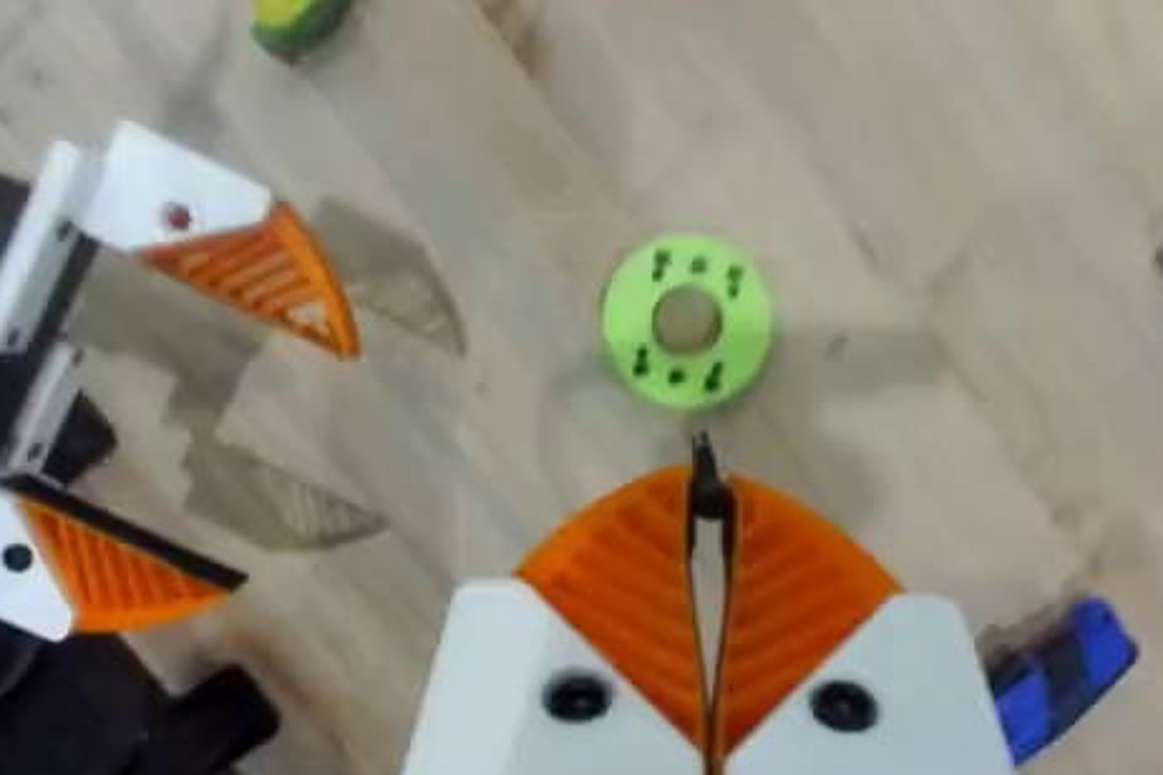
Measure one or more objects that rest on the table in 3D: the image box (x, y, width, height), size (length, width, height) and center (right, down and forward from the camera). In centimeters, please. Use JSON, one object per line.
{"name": "green and yellow object", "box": [602, 234, 171, 179], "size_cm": [8.9, 8.5, 2.1], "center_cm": [5.6, -3.4, 48.8]}

